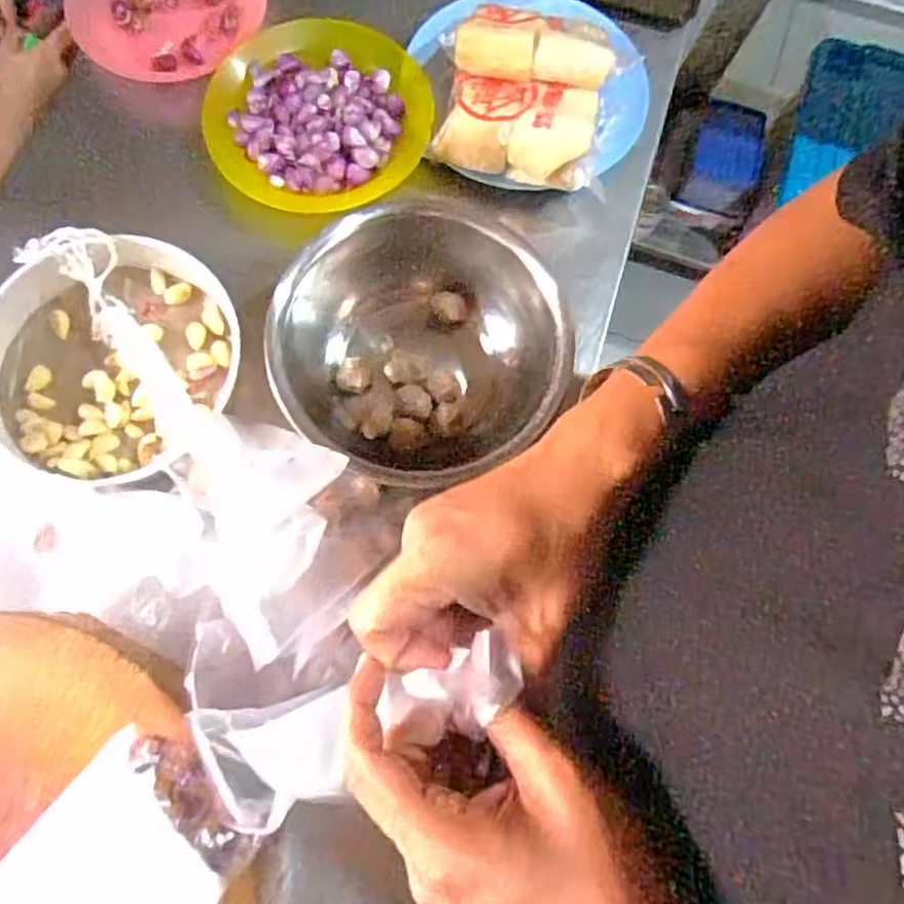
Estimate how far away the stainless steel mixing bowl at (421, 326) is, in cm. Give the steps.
Edge pixels: (264, 344), (574, 344)
Physical size ≈ 26.3 cm
Size in the image = 574 − 264 = 310 px
Focal length ≈ 690 px
Distance = focal length × physical size ÷ size in the image = 690 × 26.3 ÷ 310 = 58.5 cm
